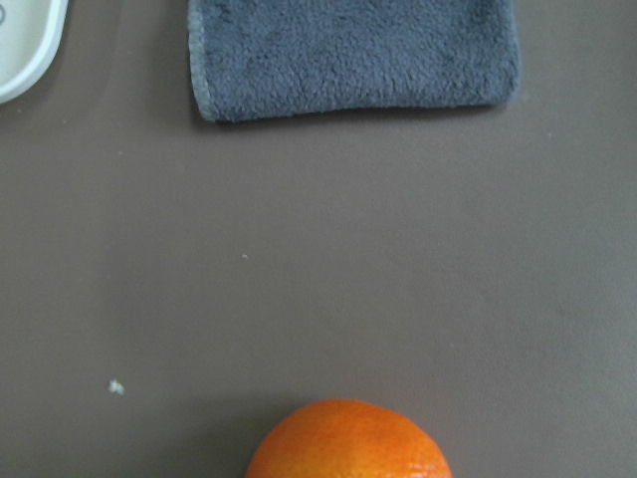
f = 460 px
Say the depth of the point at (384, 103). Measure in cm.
17.6 cm
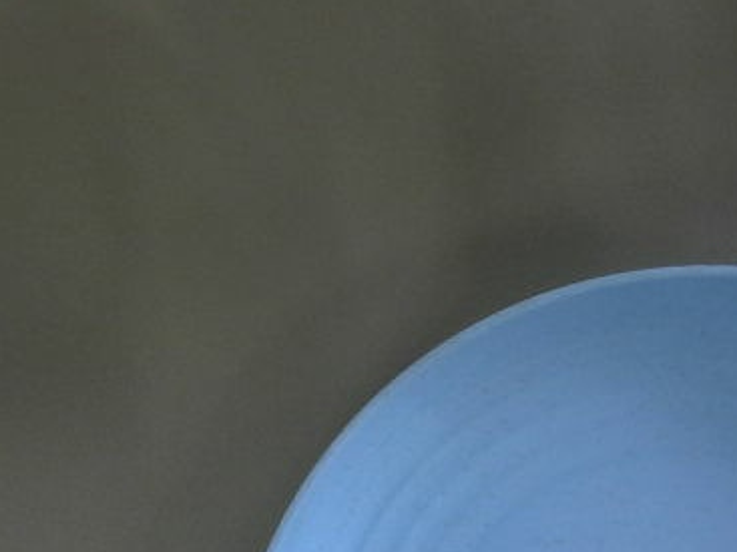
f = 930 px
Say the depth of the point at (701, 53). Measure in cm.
25.0 cm
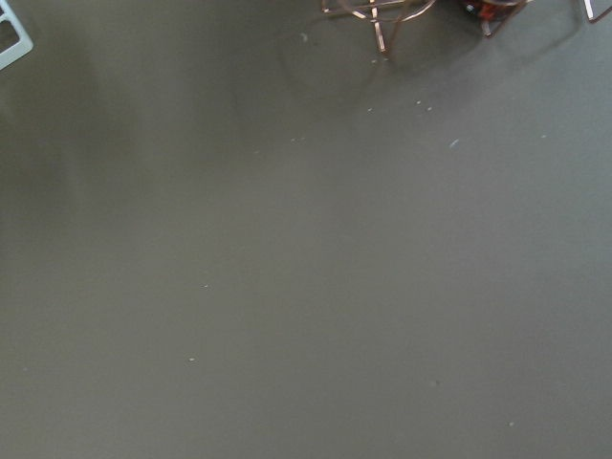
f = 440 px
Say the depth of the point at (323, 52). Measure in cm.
36.9 cm
